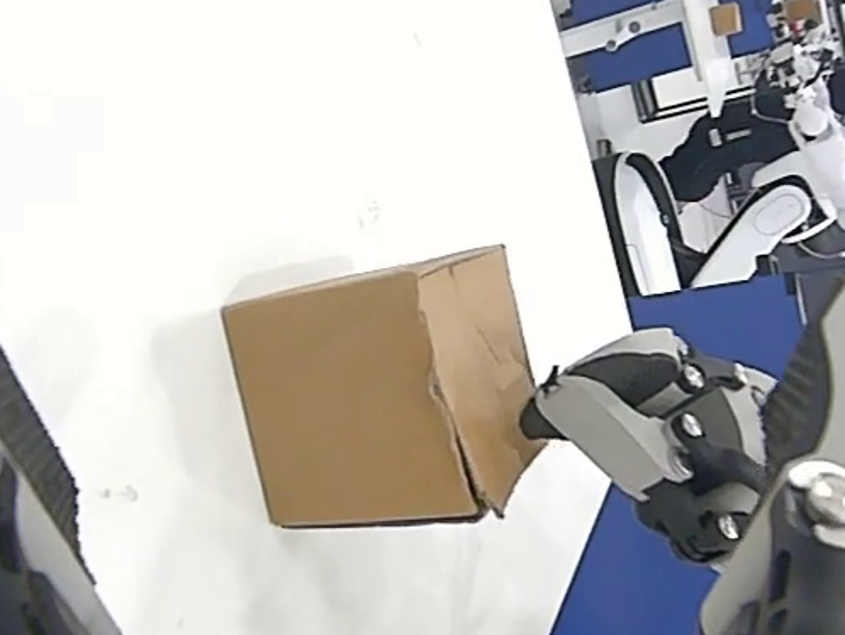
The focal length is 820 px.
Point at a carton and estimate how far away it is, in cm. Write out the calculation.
Position in the image: (343, 398)
Opposite edges: (362, 273), (415, 524)
Apparent size = √((415 − 362)² + (524 − 273)²) = 257 px
Actual size ≈ 8.5 cm
Distance = focal length × actual size ÷ apparent size = 820 × 8.5 ÷ 257 = 27.1 cm
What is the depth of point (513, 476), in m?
0.280
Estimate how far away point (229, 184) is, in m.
0.308
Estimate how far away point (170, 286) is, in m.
0.271
